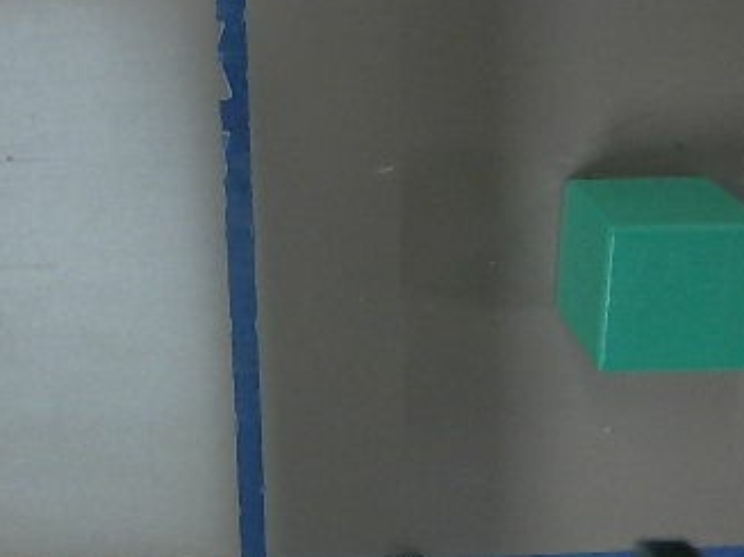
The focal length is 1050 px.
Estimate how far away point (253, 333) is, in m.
0.39
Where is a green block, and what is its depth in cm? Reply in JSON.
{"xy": [665, 255], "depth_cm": 32.1}
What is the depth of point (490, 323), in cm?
38.3
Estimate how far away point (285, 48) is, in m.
0.35
